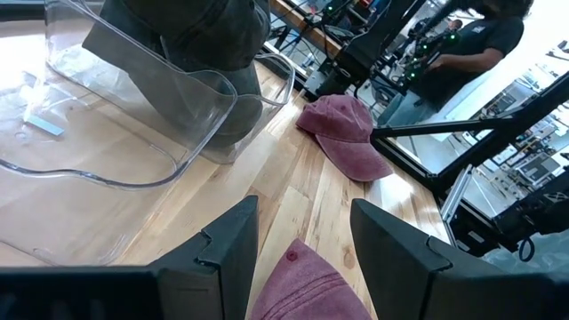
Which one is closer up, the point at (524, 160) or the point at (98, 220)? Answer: The point at (98, 220)
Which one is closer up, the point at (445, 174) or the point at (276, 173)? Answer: The point at (276, 173)
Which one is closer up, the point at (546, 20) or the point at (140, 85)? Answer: The point at (140, 85)
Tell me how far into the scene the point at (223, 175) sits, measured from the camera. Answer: 33.5 cm
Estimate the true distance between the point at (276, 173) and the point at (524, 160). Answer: 392.0 cm
